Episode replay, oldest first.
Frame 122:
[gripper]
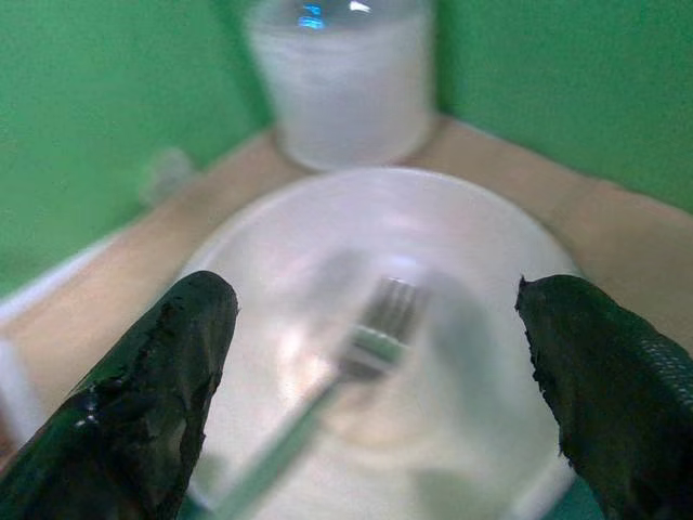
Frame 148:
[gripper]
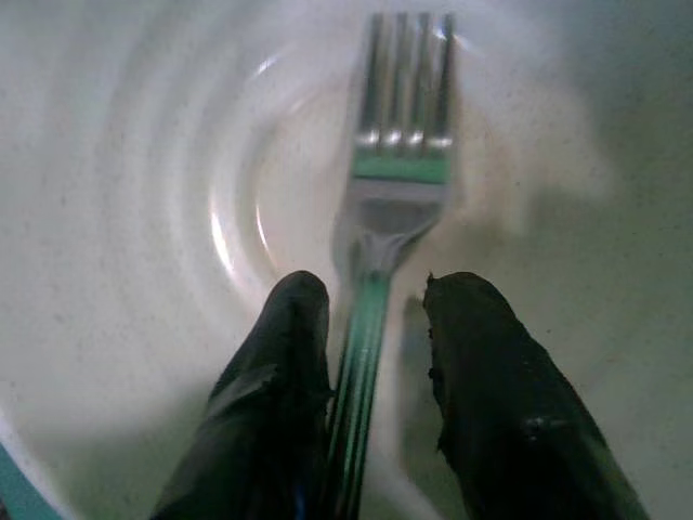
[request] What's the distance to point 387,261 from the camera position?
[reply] approx. 11.3cm
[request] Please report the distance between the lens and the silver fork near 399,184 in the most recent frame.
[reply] approx. 11.6cm
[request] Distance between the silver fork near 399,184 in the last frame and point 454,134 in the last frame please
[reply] approx. 2.0cm
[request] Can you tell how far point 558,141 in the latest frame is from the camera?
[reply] approx. 11.0cm
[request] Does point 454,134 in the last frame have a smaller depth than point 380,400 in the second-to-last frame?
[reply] yes
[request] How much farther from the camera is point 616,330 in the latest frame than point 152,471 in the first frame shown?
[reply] 3.7cm
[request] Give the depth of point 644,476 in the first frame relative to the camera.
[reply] approx. 6.3cm
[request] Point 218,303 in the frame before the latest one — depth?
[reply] approx. 9.1cm
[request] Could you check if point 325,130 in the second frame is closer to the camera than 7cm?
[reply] no
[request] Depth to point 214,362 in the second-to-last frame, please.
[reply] approx. 8.7cm
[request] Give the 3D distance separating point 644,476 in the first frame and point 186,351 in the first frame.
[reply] approx. 7.3cm
